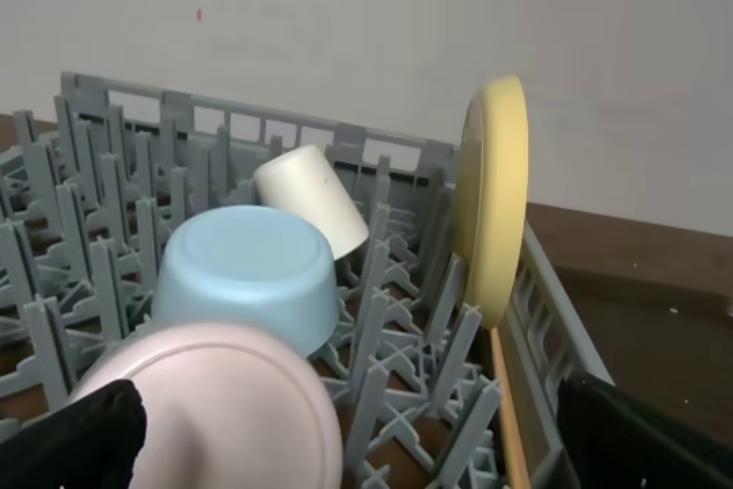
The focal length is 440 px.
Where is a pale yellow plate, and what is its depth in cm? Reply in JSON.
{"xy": [493, 204], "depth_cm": 25.1}
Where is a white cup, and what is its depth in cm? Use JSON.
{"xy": [312, 197], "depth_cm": 33.0}
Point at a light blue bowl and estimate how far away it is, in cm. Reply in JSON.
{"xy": [247, 277], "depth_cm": 23.5}
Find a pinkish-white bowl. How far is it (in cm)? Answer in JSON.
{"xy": [220, 400], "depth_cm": 15.3}
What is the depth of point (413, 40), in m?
0.52
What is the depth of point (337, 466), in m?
0.16
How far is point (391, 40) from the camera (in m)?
0.52
